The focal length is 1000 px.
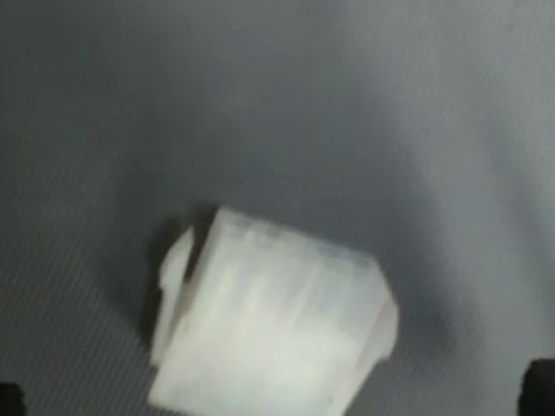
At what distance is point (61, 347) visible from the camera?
0.135m

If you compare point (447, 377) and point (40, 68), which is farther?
point (447, 377)

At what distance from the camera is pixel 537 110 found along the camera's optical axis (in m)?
0.129

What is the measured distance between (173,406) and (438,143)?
0.161 ft

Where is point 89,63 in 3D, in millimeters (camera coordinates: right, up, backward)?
(-23, 18, -122)

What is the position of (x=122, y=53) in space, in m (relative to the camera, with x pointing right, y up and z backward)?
(-0.019, 0.019, -0.122)

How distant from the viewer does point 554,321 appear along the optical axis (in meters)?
0.140

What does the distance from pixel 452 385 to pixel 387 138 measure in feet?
0.123

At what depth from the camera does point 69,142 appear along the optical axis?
0.125 m

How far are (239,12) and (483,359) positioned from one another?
0.059m

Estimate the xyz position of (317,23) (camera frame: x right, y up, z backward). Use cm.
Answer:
(0.5, 2.3, -12.2)

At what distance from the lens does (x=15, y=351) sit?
0.440ft

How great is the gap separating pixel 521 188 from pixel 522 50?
0.018m

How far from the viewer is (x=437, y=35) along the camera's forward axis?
4.90 inches

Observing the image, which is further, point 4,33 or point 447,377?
point 447,377

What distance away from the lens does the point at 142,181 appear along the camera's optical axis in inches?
5.02

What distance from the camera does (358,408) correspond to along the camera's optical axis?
0.142 metres

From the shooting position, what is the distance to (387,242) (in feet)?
0.438

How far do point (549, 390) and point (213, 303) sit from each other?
0.041 meters
